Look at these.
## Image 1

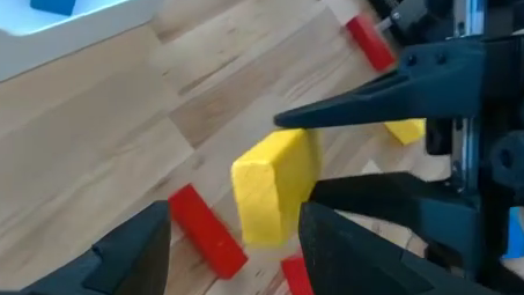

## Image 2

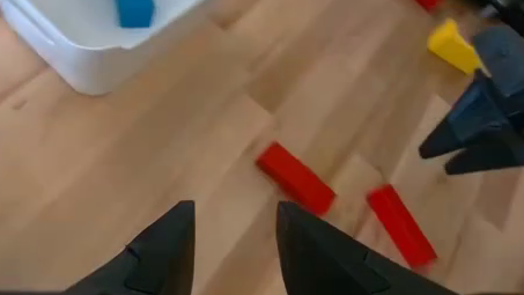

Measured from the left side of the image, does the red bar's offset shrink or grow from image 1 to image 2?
grow

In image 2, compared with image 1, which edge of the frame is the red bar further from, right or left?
left

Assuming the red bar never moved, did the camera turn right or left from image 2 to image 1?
right

